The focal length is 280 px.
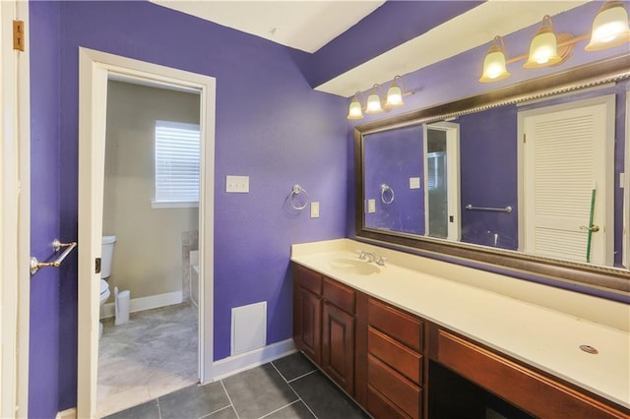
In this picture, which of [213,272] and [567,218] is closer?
[567,218]

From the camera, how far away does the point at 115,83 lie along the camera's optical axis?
289 centimetres

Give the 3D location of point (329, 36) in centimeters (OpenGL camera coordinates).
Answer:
(10, 126, -205)

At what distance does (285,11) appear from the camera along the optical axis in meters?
1.76

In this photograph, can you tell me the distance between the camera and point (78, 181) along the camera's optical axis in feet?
5.05

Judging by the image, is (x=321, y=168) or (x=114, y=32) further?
(x=321, y=168)

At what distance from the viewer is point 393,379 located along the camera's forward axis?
1.41 meters

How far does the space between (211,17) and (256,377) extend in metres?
2.47

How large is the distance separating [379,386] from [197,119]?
3.23m

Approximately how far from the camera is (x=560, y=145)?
128 centimetres

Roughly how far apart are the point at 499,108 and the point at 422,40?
0.54 meters

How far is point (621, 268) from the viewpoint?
1.10 m

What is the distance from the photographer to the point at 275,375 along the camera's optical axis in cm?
203

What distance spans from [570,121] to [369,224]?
1.39 meters

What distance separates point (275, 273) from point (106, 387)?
131 cm

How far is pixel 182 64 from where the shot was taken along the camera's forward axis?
1.81m

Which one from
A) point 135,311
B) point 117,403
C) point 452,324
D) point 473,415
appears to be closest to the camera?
point 452,324

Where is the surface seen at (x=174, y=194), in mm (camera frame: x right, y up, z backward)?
(-1612, 175, -3238)

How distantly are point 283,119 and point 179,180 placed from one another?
173cm

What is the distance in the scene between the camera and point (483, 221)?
1.57 metres

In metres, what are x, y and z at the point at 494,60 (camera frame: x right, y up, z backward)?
(0.81, 0.68, -1.28)

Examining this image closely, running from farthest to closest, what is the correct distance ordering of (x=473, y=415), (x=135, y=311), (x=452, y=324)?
(x=135, y=311), (x=473, y=415), (x=452, y=324)

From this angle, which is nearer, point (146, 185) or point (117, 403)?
point (117, 403)
